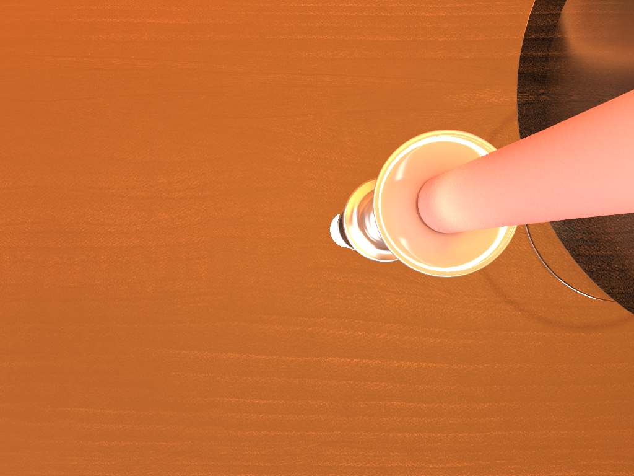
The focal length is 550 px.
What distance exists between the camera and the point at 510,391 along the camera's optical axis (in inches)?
11.1

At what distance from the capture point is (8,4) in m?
0.28

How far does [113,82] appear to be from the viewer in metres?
0.28

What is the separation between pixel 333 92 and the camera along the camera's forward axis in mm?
282

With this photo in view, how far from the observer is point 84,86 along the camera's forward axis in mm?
282

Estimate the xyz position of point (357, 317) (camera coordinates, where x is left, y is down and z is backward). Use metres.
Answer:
(-0.02, 0.04, -0.28)

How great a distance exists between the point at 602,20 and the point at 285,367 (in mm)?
241

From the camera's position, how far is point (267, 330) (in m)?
0.28

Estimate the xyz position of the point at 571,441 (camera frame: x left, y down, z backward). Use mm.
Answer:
(-131, 105, -282)

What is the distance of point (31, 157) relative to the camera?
0.93 feet

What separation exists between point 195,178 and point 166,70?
0.19 ft

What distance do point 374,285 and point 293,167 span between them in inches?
2.9

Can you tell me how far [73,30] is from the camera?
28 cm

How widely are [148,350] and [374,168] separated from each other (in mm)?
148

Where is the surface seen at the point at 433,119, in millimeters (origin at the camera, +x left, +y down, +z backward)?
(-60, -60, -281)

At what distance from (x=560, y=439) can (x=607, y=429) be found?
0.02m

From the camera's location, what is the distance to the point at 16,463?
28 cm

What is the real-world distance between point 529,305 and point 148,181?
205 mm
